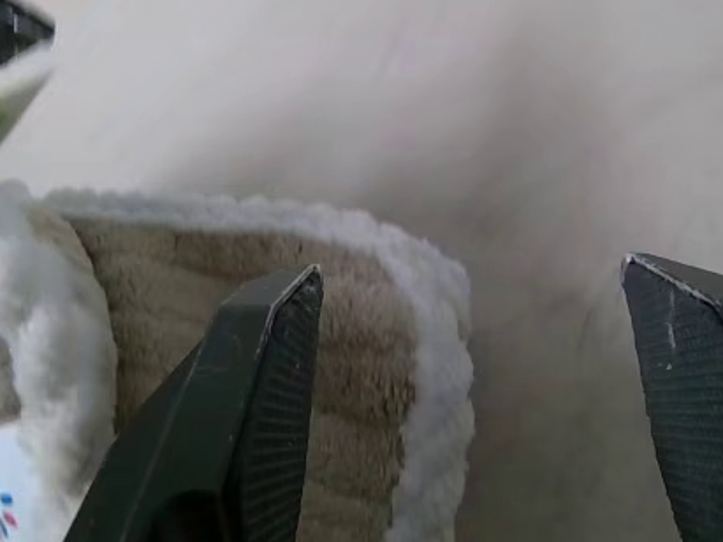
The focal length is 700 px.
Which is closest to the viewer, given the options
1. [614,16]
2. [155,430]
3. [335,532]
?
[155,430]

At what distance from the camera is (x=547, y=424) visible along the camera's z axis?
109 mm

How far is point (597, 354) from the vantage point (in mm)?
117

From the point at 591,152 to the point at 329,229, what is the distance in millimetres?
64

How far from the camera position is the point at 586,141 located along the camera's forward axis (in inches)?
6.21

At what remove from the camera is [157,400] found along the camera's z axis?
69 millimetres

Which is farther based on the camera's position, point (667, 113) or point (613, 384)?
point (667, 113)

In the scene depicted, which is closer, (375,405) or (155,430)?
(155,430)

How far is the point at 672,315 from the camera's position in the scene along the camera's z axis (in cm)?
8.8

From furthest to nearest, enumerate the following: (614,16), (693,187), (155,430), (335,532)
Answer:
(614,16), (693,187), (335,532), (155,430)

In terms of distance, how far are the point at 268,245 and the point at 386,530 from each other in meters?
0.06

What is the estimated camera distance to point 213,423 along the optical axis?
0.213 feet

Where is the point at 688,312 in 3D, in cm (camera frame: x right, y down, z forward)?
(3.9, 0.5, 8.2)

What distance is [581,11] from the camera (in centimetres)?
19.2

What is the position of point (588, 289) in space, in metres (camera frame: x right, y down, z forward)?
(0.042, 0.003, 0.128)

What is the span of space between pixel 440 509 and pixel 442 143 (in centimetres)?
11.0

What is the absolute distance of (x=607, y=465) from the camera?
104 mm

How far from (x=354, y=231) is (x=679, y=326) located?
2.72 inches

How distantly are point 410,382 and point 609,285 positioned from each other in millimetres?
44

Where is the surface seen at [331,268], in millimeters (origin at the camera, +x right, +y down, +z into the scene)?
(-5, -1, 129)

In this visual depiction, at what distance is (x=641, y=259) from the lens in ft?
0.34

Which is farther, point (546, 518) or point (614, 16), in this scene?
point (614, 16)

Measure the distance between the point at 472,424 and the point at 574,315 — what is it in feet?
0.10
